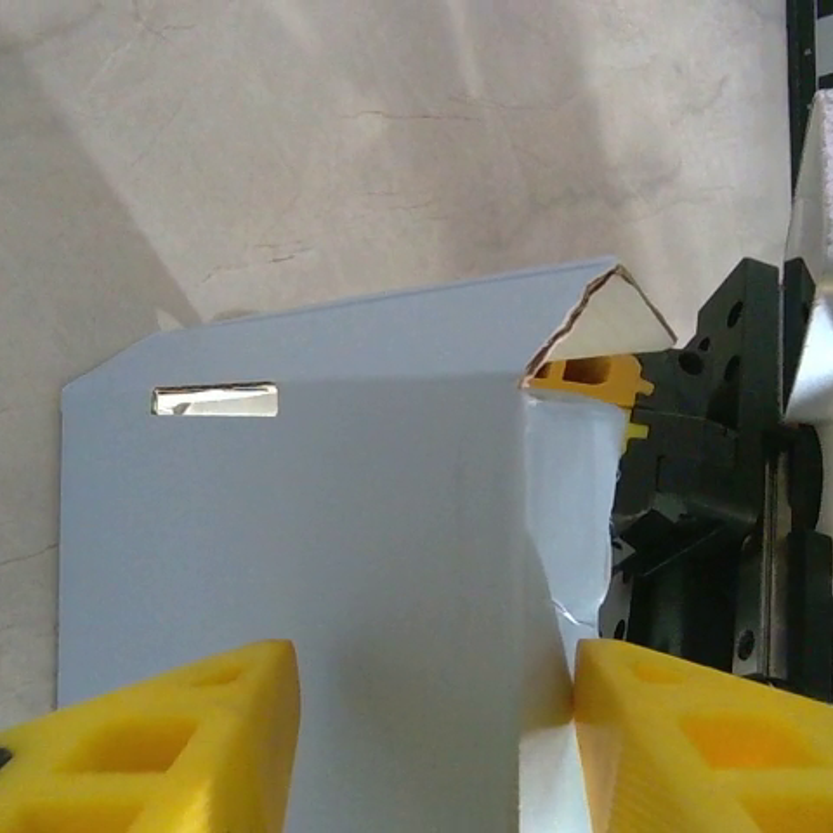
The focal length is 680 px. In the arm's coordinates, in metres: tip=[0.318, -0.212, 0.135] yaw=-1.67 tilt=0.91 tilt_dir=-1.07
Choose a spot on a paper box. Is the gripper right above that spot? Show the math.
Paper box: pixel (342, 478)
Where the gripper would land: (433, 676)
Gap right in the image ≈ 0.002 m
Gap up in the image ≈ 0.025 m
Image right, in the arm's axes = (cos(yaw), sin(yaw)) = (cos(-1.67), sin(-1.67)) = (-0.099, -0.995)
Image up, in the arm's axes = (-sin(yaw), cos(yaw)) = (0.995, -0.099)
Move = gap right × image right + gap up × image up = 0.002 × (-0.099, -0.995) + 0.025 × (0.995, -0.099) = (0.025, -0.004) m
Goal = tip + move = (0.318, -0.212) + (0.025, -0.004) = (0.343, -0.216) m
Length of the move = √(0.025² + (-0.004)²) = 0.025 m
Lined up (within 0.02 m)? 0.025 ≥ 0.02, so no
